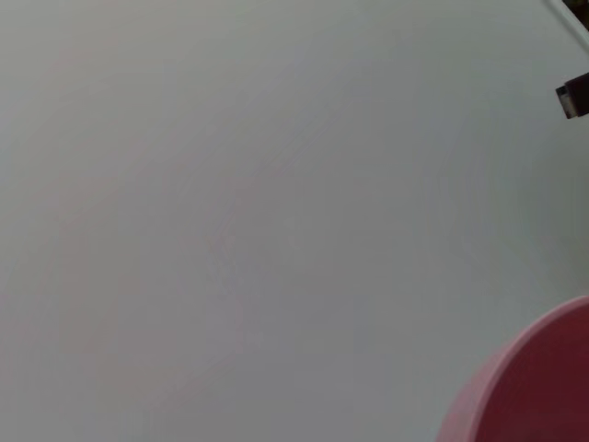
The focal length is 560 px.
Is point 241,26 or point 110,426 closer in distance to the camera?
point 110,426

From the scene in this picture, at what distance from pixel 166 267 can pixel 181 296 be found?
0.084 ft

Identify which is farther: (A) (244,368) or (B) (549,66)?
(B) (549,66)

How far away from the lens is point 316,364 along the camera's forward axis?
1.501 ft

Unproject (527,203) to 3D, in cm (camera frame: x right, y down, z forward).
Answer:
(28.3, -2.3, 66.8)

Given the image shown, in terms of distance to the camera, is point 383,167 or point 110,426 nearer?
point 110,426

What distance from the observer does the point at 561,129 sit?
2.484 feet

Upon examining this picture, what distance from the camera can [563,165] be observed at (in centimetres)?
73.0

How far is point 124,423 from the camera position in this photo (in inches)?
14.86

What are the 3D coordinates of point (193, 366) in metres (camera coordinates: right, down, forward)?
(-0.070, 0.105, 0.415)

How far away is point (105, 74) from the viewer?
48.5cm

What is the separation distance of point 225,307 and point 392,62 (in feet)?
1.258

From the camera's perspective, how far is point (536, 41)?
0.821m

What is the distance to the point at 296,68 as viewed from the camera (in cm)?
59.2

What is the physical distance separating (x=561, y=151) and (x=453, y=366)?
0.369 metres

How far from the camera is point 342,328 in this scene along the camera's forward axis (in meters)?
0.486

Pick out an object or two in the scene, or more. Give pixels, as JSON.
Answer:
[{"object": "bowl", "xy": [534, 387]}]

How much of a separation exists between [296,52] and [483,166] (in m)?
0.256
